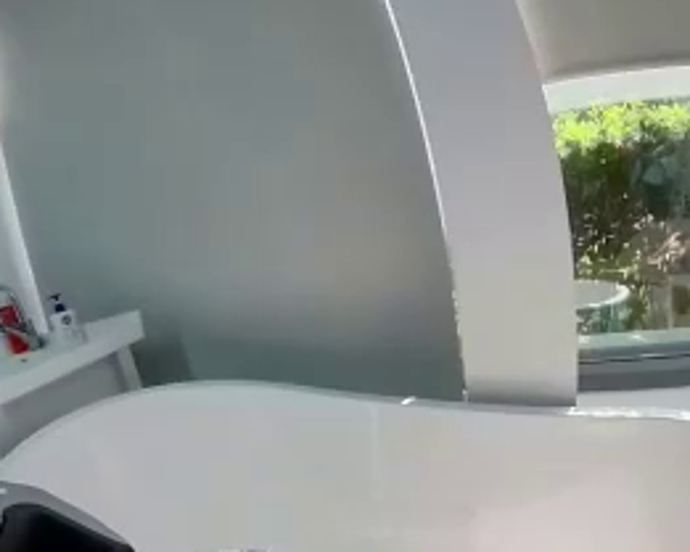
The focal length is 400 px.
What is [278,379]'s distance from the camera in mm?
1057

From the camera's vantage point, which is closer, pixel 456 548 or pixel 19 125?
pixel 456 548

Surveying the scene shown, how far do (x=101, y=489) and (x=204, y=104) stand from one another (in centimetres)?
95.8

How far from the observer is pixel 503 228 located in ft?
2.264

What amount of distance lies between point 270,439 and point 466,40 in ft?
2.736

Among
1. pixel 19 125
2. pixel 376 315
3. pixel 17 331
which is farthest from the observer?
pixel 19 125

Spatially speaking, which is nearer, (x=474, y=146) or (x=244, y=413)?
(x=474, y=146)

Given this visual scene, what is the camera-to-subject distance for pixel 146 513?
0.657 meters

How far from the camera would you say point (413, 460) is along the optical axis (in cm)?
72.8

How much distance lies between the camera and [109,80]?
1.071 meters

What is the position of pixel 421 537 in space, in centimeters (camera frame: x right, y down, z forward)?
(18.0, 52.3, 72.3)

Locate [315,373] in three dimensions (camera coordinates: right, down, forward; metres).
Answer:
(-0.071, 0.252, 1.023)

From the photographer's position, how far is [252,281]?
1039 mm

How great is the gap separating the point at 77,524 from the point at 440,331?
2.708 ft

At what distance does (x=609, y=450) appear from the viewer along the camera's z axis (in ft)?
2.024

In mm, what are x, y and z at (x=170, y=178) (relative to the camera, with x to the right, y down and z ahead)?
(-474, -290, 1065)

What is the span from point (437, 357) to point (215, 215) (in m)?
0.666

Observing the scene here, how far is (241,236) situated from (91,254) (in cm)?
61.8

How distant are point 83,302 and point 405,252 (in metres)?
1.137

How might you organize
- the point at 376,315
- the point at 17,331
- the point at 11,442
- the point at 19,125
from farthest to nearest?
the point at 19,125 → the point at 17,331 → the point at 376,315 → the point at 11,442

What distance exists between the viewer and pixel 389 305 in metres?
0.943

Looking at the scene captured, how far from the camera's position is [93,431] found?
639 millimetres
